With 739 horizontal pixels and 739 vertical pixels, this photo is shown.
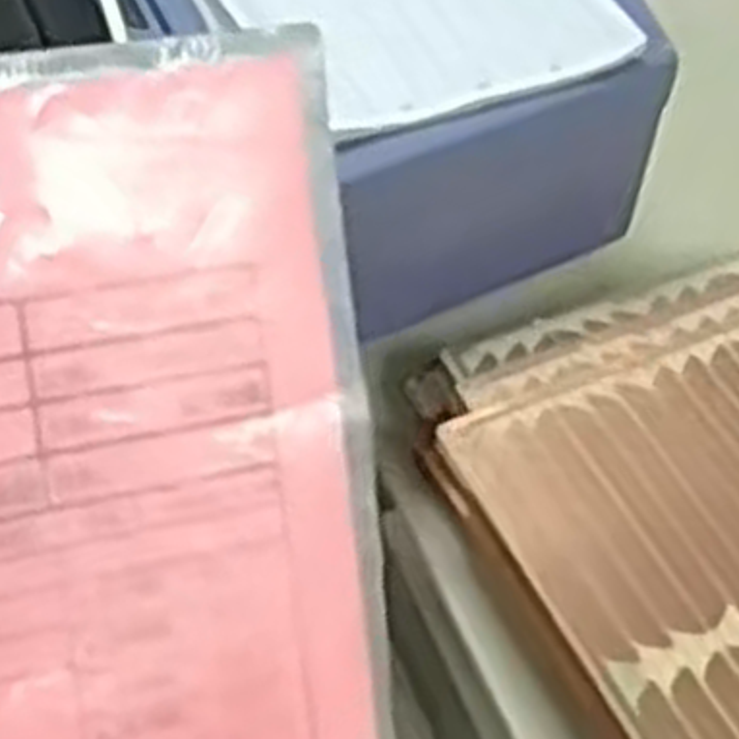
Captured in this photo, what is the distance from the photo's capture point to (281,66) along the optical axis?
22.6cm

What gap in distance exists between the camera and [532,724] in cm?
89.3

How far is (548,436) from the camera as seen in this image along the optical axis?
0.907 metres

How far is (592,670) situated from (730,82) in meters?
0.561

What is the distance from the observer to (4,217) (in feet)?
0.705

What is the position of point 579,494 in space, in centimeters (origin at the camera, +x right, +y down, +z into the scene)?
(11.3, 6.6, 88.7)

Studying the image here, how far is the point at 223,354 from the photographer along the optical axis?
9.01 inches

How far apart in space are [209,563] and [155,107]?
0.068m

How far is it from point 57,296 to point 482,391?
712 mm

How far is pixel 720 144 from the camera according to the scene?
1214 mm

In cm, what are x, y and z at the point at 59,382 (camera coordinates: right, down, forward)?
(-4.5, 0.2, 22.1)

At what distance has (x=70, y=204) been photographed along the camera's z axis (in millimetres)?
218

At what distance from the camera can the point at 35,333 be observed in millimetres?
219

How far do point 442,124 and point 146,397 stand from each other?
0.643 meters

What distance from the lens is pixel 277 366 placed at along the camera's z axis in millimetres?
232

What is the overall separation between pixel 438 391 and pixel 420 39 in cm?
21.8

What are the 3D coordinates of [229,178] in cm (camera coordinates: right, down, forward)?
(-2.0, -2.8, 22.6)
